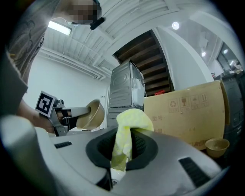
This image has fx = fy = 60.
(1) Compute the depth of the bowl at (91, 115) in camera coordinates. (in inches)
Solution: roughly 7.8 in
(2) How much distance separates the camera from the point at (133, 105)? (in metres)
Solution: roughly 0.714 m
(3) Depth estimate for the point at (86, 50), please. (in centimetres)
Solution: roughly 137.1 cm
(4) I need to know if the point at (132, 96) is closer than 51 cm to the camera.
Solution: nope
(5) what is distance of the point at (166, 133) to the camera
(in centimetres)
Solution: roughly 23.2 cm
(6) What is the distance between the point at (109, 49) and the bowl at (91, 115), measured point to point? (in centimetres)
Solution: roughly 168.9 cm
